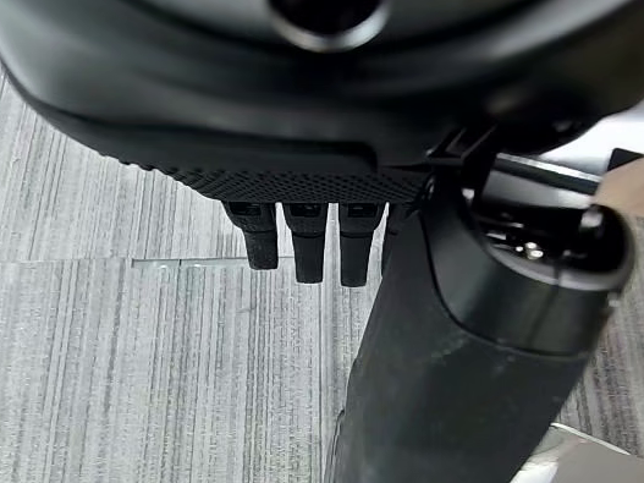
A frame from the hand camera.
The range from the camera to point (485, 113) is 5.0 cm.
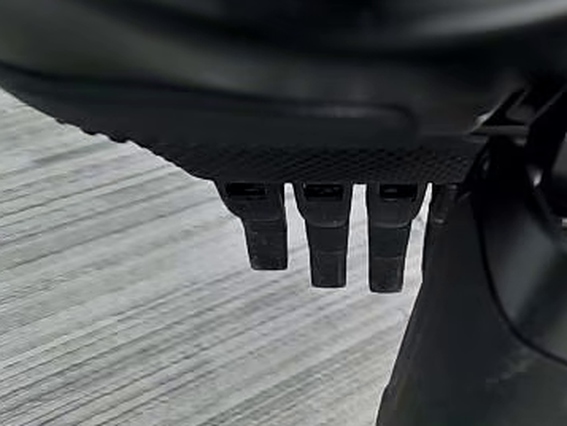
The range from the camera to point (178, 371) is 54.0 cm.
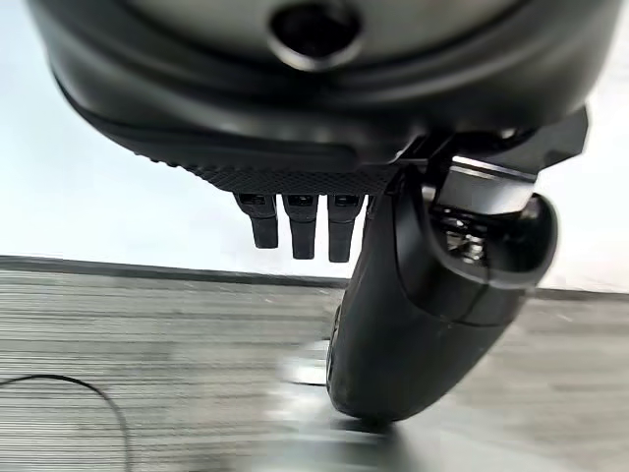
The range from the camera to point (375, 354) is 8.4 cm.
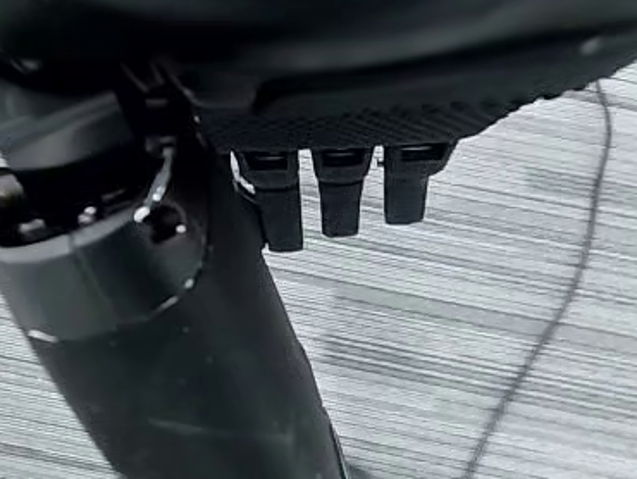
The range from the camera to point (431, 373) is 60.6 cm.
